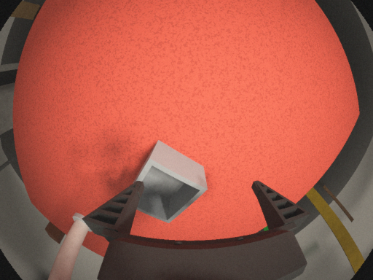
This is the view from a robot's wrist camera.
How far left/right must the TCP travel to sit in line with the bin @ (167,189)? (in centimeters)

5 centimeters left

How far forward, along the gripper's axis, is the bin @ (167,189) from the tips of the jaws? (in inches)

3 inches

